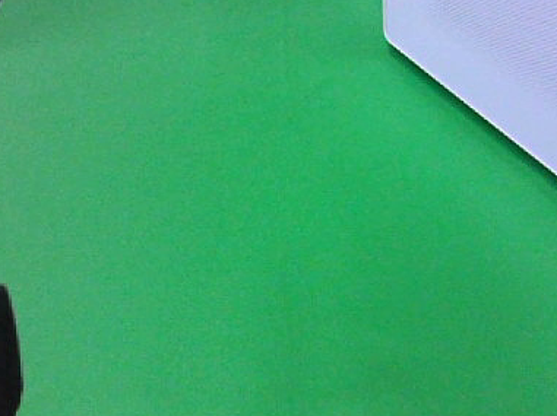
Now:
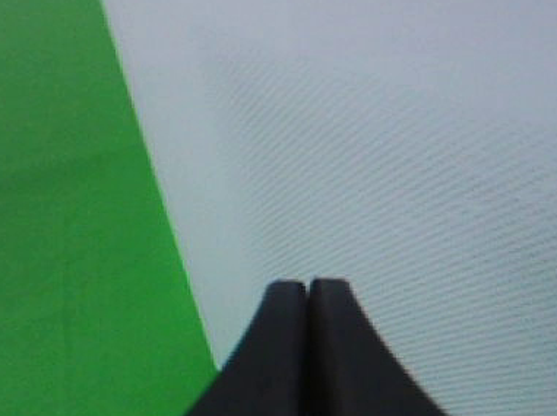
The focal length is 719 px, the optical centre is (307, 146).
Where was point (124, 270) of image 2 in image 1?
out of view
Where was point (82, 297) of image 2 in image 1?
out of view
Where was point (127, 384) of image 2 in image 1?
[323, 40]
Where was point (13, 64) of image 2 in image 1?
out of view
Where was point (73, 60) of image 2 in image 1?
out of view
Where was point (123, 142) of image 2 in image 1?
out of view
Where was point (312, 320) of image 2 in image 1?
on the gripper
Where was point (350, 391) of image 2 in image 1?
on the gripper
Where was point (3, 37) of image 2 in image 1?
out of view
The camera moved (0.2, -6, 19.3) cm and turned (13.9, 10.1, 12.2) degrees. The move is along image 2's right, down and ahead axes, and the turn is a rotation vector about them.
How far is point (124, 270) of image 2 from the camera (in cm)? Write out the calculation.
Match in image 1: out of view, so can't triangulate
Depth ≈ 45.3 cm
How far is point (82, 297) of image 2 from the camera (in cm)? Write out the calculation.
Match in image 1: out of view, so can't triangulate
Depth ≈ 44.0 cm
